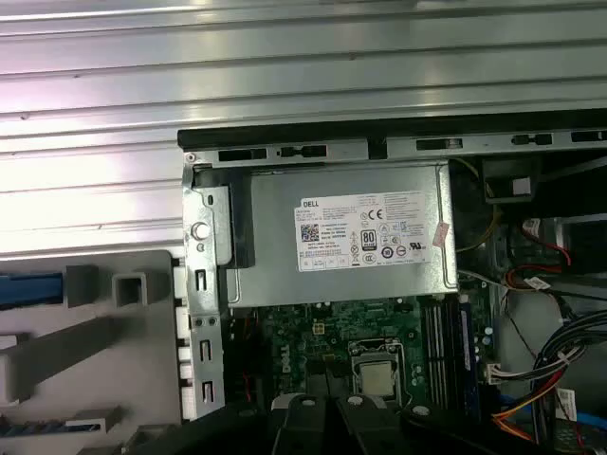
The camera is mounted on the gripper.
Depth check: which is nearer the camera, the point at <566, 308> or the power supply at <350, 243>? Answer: The power supply at <350, 243> is closest.
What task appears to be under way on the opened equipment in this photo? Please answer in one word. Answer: Disassembly
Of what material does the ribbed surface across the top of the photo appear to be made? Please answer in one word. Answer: Metal
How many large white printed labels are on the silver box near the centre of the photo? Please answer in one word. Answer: One
